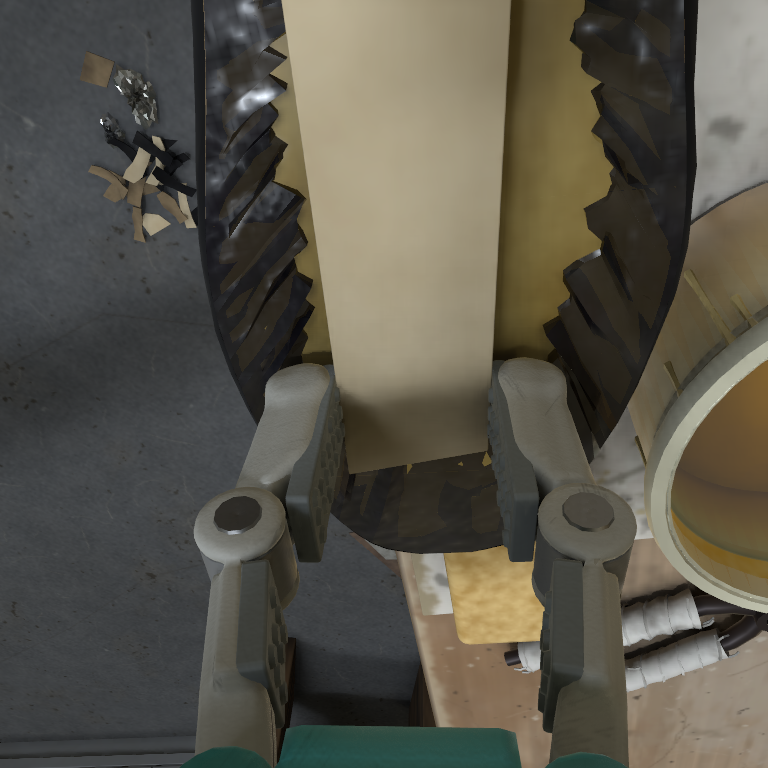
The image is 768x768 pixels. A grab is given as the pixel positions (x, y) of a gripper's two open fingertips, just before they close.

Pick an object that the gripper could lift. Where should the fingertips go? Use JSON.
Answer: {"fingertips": [[154, 198], [166, 119]]}

